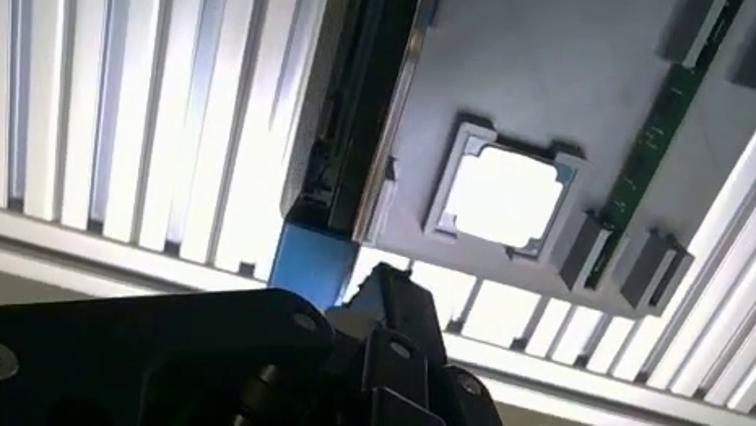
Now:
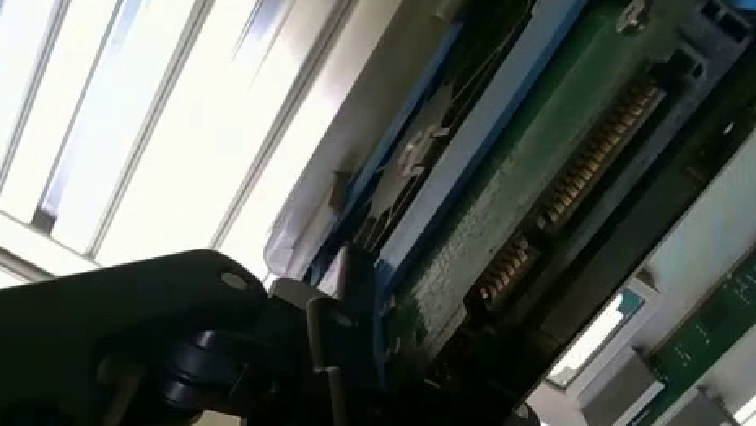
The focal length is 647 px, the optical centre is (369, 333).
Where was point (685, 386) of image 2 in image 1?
[624, 227]
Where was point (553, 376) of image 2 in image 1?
[522, 248]
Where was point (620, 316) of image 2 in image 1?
[560, 186]
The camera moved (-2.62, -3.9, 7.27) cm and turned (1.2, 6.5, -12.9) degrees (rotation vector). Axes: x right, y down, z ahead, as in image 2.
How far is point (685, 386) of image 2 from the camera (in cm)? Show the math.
In image 1: (624, 227)
Lens distortion: small
Corrected for the turn = (624, 227) rotated by (-1.2, -6.5, 12.9) degrees = (557, 294)
Disparity in x = 557 - 685 = -128 px
Pixels from centre = 557 - 369 = 188 px
Depth = (focal length * move right - pixels from centre * move ahead) / disparity = (647 * (-2.62) - 188 * 7.27) / (-128) = (-1695.14 - 1366.76) / (-128) = -3061.9 / (-128) = 23.9 cm
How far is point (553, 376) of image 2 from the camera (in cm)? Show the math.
In image 1: (522, 248)
Lens distortion: small
Corrected for the turn = (522, 248) rotated by (-1.2, -6.5, 12.9) degrees = (460, 291)
Disparity in x = 460 - 553 = -93 px
Pixels from centre = 460 - 369 = 91 px
Depth = (focal length * move right - pixels from centre * move ahead) / disparity = (647 * (-2.62) - 91 * 7.27) / (-93) = (-1695.14 - 661.57) / (-93) = -2356.71 / (-93) = 25.3 cm
